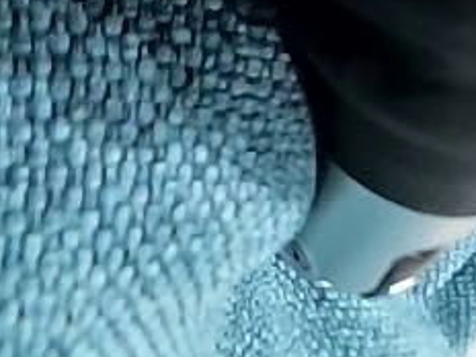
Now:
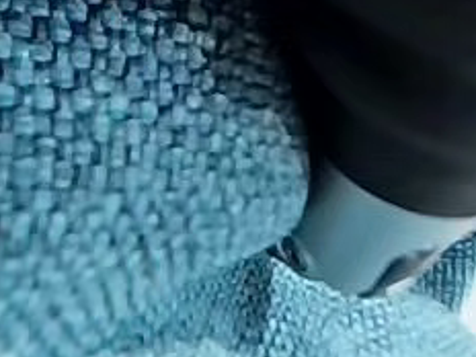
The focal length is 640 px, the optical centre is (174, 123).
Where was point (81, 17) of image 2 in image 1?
moved
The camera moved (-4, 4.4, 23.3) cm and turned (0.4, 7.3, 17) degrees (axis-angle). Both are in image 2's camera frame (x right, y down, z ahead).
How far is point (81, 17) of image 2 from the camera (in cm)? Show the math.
Same point in image 1: it moved, so can't triangulate
Depth by eye ≈ 6.1 cm
